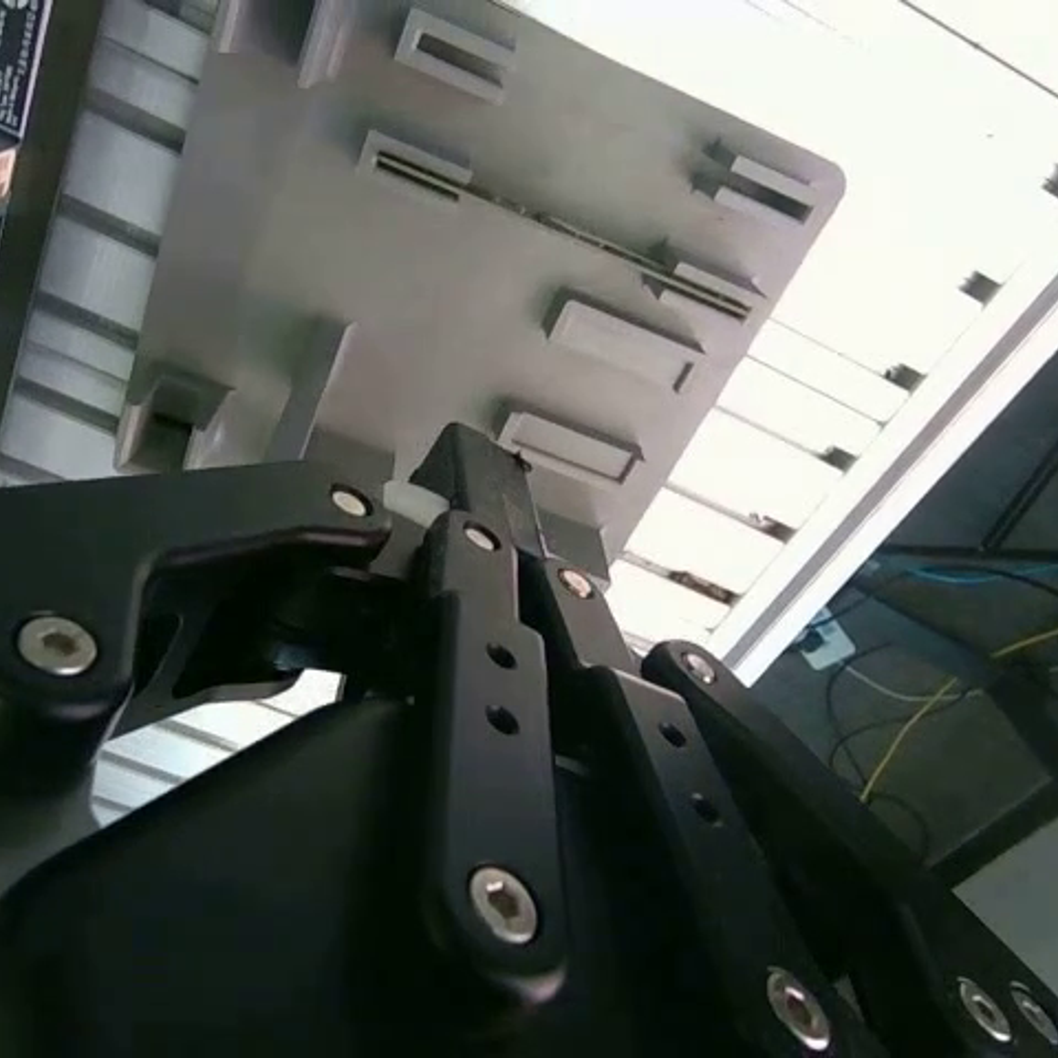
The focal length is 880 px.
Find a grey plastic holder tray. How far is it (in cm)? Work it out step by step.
Pixel: (446, 219)
Opposite edges: (175, 190), (749, 339)
Apparent size = sqrt((749 - 175)^2 + (339 - 190)^2) = 593 px
Actual size ≈ 21.5 cm
Distance = focal length * actual size / apparent size = 880 * 21.5 / 593 = 31.9 cm
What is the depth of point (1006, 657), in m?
1.36
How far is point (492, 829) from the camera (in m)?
0.07
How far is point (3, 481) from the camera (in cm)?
38.0
